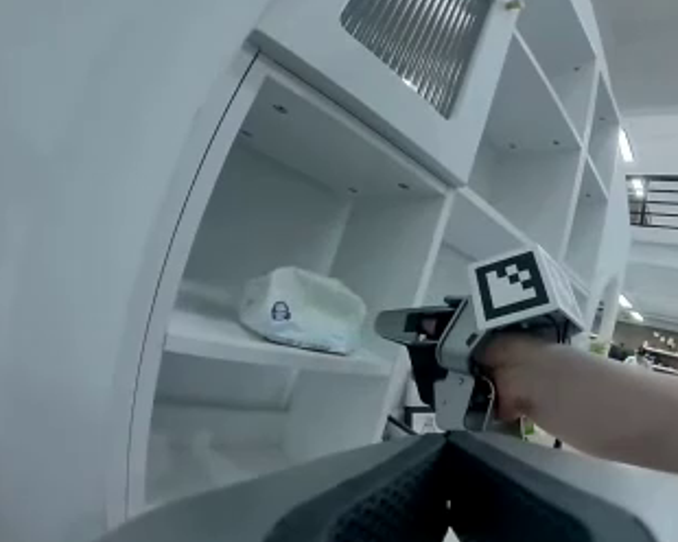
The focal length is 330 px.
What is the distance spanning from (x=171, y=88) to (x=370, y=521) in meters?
0.301

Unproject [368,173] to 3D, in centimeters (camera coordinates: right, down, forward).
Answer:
(3.6, -13.2, 43.9)

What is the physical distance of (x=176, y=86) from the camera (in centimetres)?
24.4

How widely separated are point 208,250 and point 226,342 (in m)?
0.240

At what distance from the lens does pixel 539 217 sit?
684 millimetres

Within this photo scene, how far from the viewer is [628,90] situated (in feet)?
10.409

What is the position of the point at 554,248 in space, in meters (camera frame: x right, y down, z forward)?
(0.482, -0.052, 0.639)

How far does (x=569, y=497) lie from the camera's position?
5.3 cm

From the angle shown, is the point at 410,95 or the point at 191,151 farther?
the point at 410,95

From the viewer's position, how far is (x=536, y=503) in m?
0.057

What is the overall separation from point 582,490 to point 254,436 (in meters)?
0.603

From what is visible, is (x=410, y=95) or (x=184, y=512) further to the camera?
(x=410, y=95)

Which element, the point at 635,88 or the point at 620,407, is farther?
the point at 635,88

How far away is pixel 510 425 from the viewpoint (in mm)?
231

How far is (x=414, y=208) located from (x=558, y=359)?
30.4cm

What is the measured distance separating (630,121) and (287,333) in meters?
6.039

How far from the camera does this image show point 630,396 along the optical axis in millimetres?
156

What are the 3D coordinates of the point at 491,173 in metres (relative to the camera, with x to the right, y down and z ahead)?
(0.401, -0.269, 0.804)

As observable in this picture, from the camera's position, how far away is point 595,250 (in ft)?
2.582

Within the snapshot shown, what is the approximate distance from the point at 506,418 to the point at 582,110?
33.16 inches

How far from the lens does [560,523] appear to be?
0.049 m

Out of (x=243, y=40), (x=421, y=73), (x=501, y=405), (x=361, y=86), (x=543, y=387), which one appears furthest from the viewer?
(x=421, y=73)

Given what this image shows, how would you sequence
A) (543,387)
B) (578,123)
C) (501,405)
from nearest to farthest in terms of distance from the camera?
(543,387) → (501,405) → (578,123)
